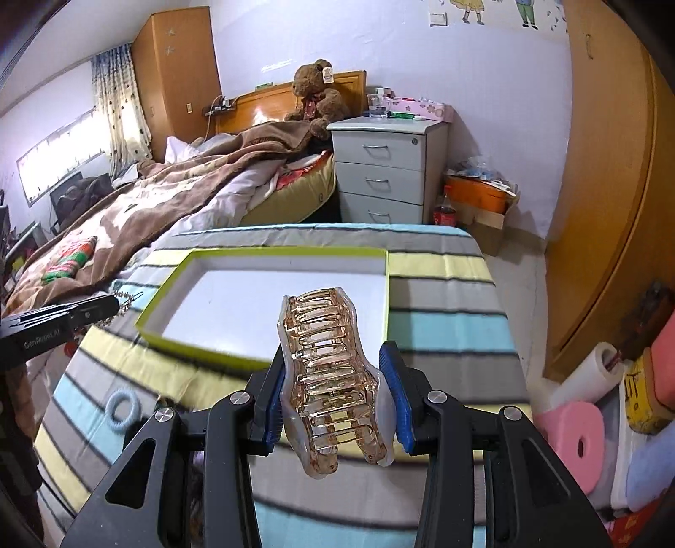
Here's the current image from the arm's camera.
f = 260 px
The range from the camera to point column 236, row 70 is 57 inches.
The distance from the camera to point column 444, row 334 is 9 inches.
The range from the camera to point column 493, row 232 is 39 inches.
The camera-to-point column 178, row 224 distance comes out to 24 inches.
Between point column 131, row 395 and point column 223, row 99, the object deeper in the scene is point column 223, row 99.
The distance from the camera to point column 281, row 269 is 13 inches.
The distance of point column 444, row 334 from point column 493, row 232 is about 39 inches.
